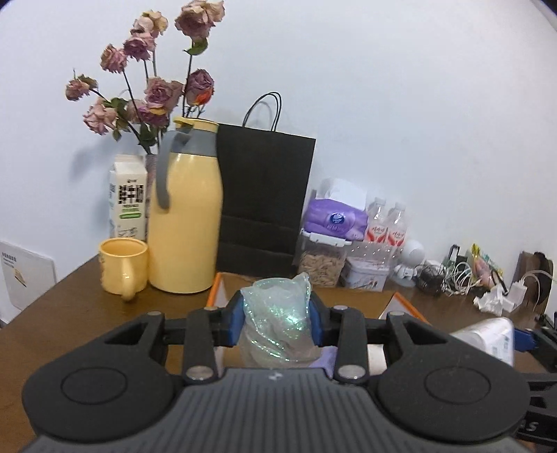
greater camera distance (point <97, 320>, point <440, 375>) - point <97, 320>
greater camera distance (point <68, 310>, point <427, 283>) - point <427, 283>
greater camera distance (point <373, 199>, point <244, 281>) - point <373, 199>
real distance point <440, 375> to point <244, 281> - 15.1 in
point <97, 320> to point <373, 199> dist - 27.6 in
line length point <427, 283> to point <68, 310> - 35.0 in
lens-to-point <440, 82> distance - 23.9 in
